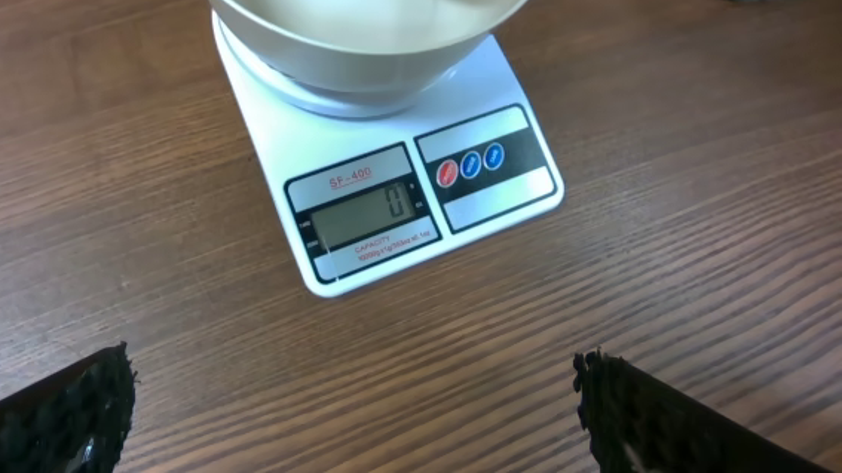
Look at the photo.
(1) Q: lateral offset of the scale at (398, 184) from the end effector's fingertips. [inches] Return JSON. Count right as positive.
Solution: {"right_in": 0.6}
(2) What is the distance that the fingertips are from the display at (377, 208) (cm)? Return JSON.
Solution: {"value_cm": 15.6}
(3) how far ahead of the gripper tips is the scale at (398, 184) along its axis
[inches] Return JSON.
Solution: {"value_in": 6.3}
